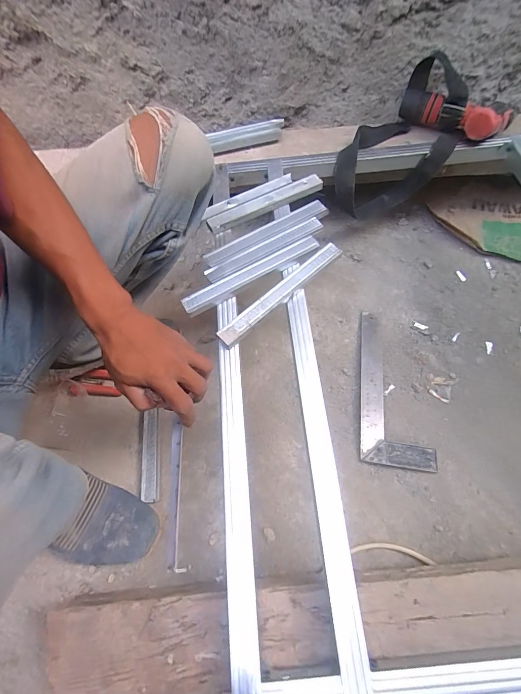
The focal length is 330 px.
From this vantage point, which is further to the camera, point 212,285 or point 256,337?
point 256,337

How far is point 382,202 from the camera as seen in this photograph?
0.726 metres

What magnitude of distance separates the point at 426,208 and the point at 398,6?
39.6cm

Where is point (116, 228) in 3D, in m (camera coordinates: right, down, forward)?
(-0.165, -0.135, 0.378)

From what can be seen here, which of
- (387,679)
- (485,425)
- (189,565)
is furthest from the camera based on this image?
(485,425)

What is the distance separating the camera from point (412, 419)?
0.608 metres

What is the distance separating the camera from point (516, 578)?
36.6 centimetres

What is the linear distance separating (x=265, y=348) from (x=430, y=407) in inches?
13.00

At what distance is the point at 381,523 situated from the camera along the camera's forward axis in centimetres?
50.6

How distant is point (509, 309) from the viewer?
0.728 metres

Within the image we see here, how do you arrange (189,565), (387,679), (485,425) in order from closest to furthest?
(387,679), (189,565), (485,425)

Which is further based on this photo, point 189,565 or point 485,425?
point 485,425

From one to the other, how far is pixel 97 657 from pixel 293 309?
471 millimetres

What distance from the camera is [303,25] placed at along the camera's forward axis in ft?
2.027

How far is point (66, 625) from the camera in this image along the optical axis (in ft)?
1.207

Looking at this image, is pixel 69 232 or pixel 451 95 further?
pixel 451 95

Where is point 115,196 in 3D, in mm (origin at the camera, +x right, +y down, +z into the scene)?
(-161, -167, 367)

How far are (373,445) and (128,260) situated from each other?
1.560ft

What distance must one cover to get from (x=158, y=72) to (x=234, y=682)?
964mm

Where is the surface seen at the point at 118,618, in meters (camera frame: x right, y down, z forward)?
(-0.159, 0.304, 0.370)

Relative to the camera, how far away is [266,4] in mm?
616

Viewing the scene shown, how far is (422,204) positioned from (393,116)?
213 millimetres

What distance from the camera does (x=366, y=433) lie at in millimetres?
579
